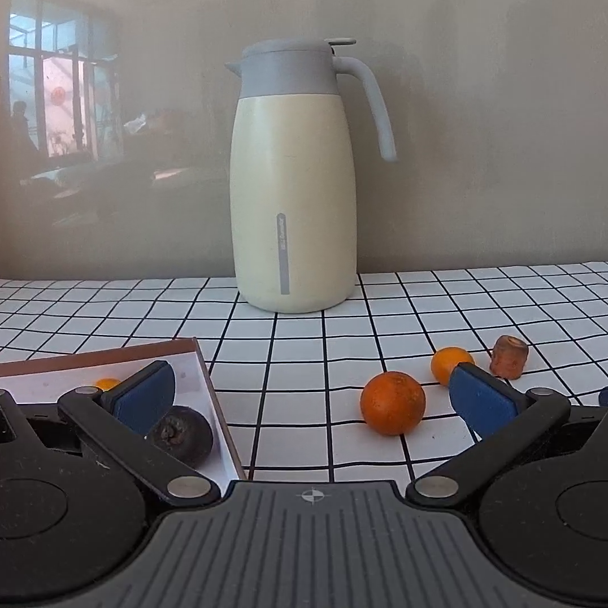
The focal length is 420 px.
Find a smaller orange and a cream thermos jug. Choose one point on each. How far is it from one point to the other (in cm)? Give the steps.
Smaller orange: at (443, 354), depth ~ 29.9 cm
Cream thermos jug: at (292, 206), depth ~ 39.1 cm
Gap in the image plane ~ 16.6 cm
Depth gap = 39.1 - 29.9 = 9.2 cm
Straight-line distance = sqrt(gap in the image plane**2 + depth gap**2) = sqrt(16.6**2 + 9.2**2) = 19.0 cm
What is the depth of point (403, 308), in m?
0.435
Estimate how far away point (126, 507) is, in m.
0.052
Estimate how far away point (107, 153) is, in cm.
51.3
